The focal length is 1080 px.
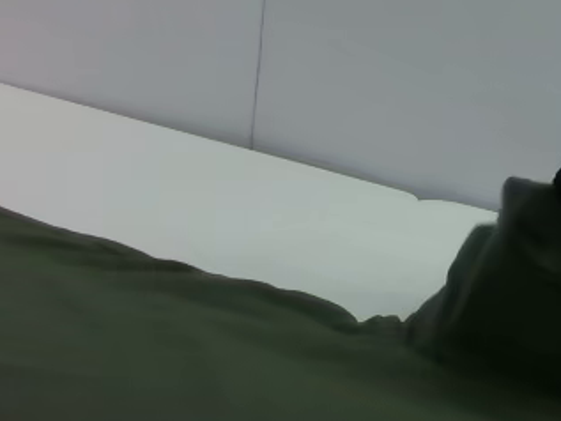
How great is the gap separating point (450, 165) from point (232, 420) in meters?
0.479

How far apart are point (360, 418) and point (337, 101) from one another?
0.506m

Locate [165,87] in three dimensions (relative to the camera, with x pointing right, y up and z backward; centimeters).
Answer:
(-11.3, 12.2, -107.4)

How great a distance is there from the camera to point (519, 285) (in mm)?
542

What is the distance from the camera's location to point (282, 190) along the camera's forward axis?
2.961 feet

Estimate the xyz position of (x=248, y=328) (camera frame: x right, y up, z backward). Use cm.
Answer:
(-1.8, -6.6, -60.2)

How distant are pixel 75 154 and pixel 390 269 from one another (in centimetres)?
33.8

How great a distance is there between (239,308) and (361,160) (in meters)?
0.371

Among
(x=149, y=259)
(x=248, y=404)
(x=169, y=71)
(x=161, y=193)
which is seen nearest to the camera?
(x=248, y=404)

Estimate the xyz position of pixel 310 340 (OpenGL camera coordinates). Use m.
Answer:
(0.016, -0.072, -0.589)

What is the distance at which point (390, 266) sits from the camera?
736 mm

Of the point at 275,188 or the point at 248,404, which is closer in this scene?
the point at 248,404

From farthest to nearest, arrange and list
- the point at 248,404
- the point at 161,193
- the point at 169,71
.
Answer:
the point at 169,71, the point at 161,193, the point at 248,404

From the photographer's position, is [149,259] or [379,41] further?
[379,41]

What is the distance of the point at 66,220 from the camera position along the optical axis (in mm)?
763

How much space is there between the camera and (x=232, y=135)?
1.042m

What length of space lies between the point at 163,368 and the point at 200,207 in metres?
0.296

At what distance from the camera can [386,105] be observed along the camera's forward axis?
94.7 cm

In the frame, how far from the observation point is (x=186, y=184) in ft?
2.900

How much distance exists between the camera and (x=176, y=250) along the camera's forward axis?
72.3cm

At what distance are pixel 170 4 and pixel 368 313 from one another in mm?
504

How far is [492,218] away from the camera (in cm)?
88.5
